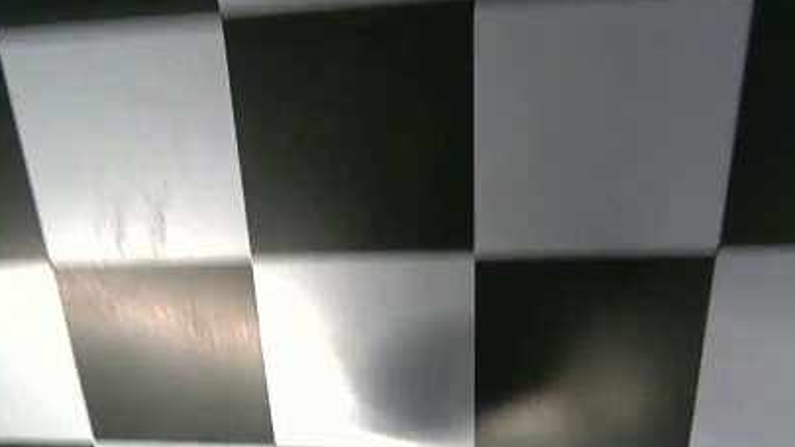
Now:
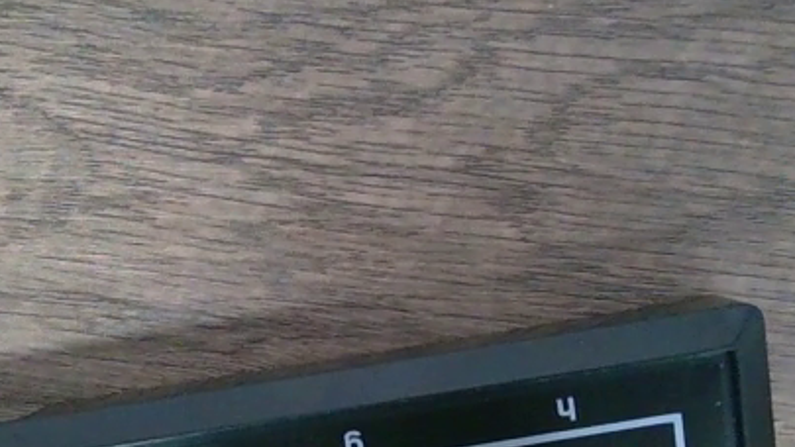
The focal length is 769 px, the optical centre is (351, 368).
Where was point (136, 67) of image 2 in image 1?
out of view
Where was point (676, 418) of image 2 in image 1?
out of view
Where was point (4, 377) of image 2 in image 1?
out of view
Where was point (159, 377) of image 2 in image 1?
out of view
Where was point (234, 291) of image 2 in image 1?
out of view
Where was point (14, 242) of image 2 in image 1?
out of view
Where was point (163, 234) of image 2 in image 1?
out of view
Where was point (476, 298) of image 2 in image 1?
out of view
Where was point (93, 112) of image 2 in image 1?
out of view
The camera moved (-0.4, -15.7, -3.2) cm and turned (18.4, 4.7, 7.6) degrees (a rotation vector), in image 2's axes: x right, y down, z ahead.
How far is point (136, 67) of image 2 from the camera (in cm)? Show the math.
Same point in image 1: out of view, so can't triangulate
Depth by eye ≈ 12.4 cm
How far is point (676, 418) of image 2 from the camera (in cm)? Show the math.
Same point in image 1: out of view, so can't triangulate
Depth by eye ≈ 11.2 cm
